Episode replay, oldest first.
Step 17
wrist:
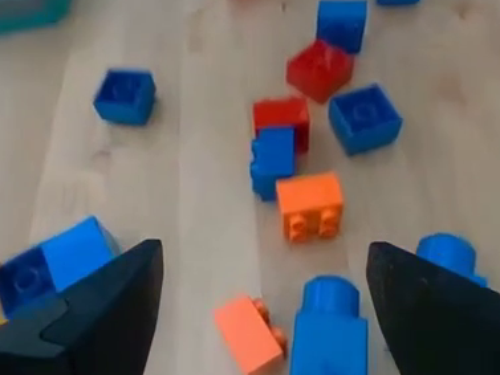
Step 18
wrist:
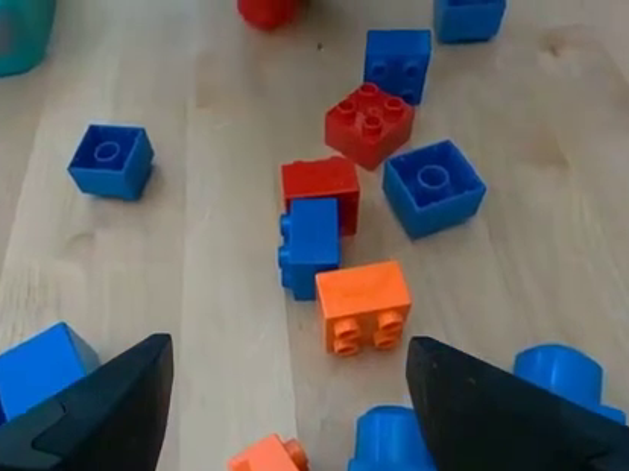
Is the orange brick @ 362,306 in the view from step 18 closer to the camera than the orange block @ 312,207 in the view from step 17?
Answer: yes
